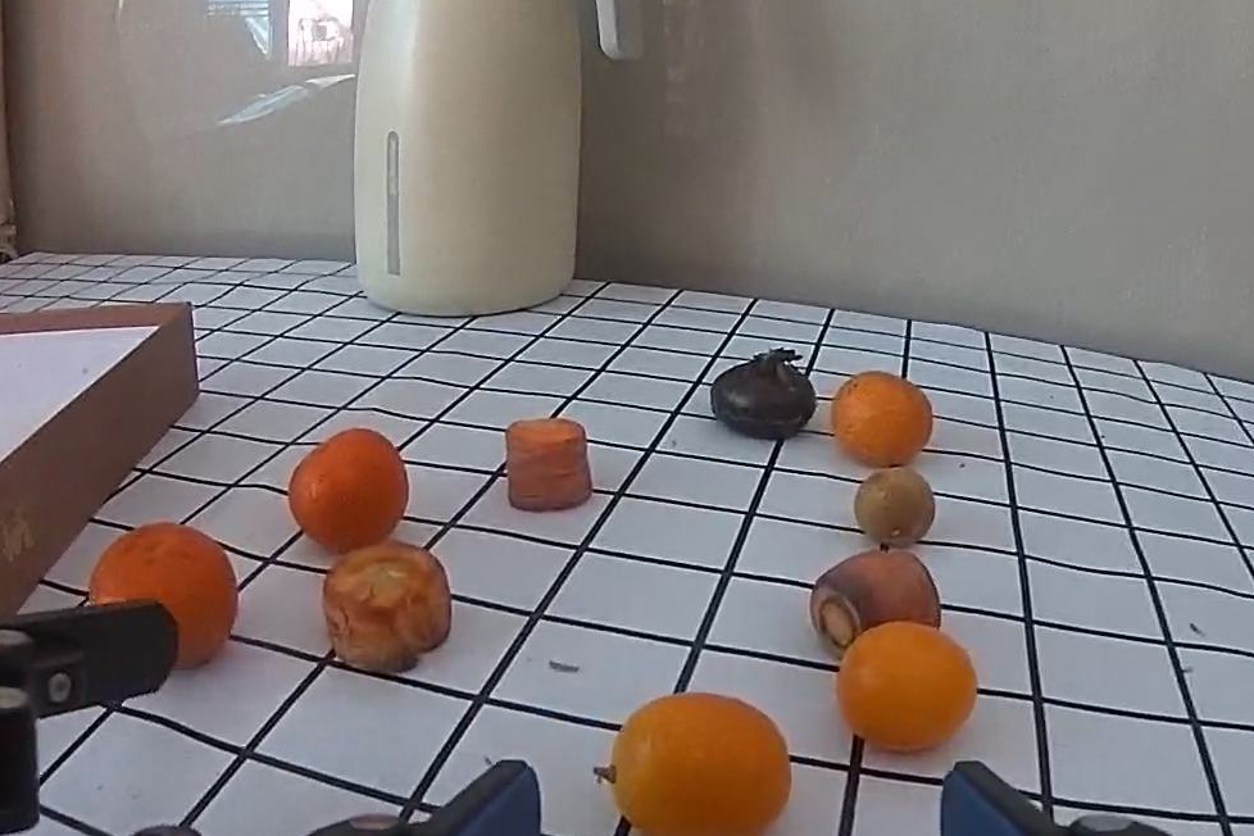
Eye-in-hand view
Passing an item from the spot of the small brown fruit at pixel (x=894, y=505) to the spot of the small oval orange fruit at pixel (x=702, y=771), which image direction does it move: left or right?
left
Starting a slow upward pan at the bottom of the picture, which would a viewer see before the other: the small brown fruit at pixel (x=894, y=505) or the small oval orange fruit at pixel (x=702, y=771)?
the small oval orange fruit
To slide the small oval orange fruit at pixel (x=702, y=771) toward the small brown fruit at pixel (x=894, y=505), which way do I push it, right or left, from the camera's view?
right
